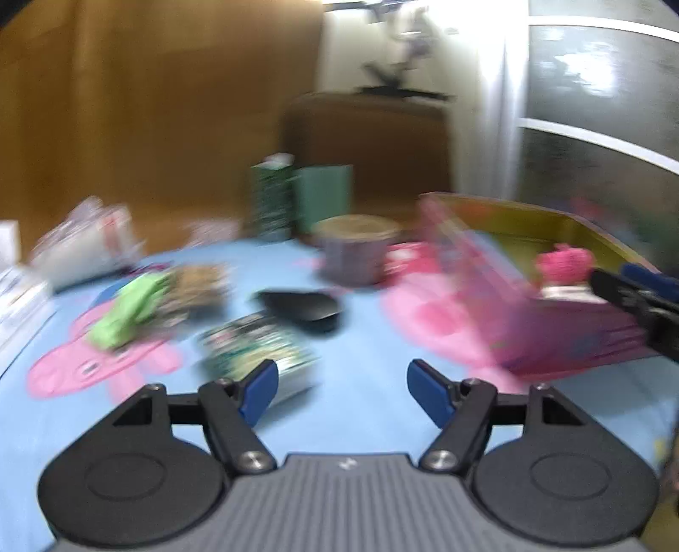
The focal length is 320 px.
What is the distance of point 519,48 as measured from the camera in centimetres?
48.6

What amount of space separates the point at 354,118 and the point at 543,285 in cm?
39.6

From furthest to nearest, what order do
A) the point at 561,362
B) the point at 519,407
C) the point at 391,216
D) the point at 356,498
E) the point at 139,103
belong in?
the point at 391,216, the point at 139,103, the point at 561,362, the point at 519,407, the point at 356,498

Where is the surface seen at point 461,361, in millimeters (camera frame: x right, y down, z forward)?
(87, 54, 228)

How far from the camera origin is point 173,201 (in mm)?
432

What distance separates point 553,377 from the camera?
212 millimetres

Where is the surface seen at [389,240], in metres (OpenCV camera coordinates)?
(0.044, -0.053, 0.324)

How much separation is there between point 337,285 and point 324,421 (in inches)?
6.75

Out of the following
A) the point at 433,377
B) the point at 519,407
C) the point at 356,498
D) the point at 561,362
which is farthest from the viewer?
the point at 561,362

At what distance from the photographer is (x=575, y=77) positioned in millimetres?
408

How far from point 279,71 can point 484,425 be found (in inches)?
20.66

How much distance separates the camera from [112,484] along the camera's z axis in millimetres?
42

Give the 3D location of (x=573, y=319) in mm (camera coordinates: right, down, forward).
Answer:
(166, 21, 188)

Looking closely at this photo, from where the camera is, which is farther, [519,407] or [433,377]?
[433,377]

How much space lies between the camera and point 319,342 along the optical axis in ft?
0.802

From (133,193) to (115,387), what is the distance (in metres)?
0.351

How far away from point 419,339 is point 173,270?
23.4 cm

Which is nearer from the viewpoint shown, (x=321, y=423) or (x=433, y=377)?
(x=433, y=377)

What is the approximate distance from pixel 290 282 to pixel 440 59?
0.577m

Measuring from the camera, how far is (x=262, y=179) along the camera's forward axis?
16.74 inches

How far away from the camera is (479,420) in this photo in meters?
0.073

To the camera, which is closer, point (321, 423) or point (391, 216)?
point (321, 423)

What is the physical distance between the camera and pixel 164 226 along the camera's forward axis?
1.431 feet
